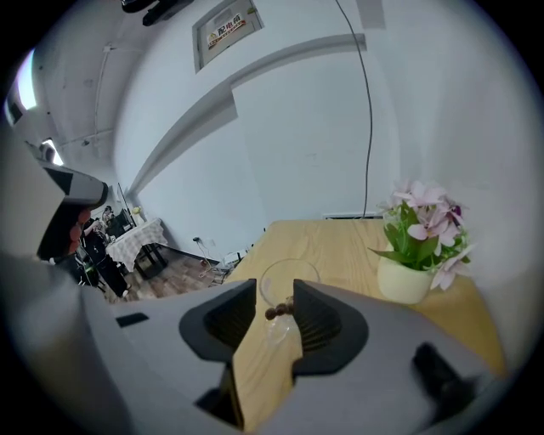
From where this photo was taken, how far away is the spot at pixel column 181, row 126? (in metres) I'd say 0.732 m.
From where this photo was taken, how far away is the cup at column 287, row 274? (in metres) I'd say 0.290 m.
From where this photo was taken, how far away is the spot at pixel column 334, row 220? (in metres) I'd say 0.464 m.
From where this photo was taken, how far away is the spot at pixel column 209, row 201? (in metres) I'd say 1.051 m.
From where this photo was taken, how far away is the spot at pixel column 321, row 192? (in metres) I'd say 0.580 m.
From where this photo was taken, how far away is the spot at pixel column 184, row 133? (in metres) I'd say 0.841 m.
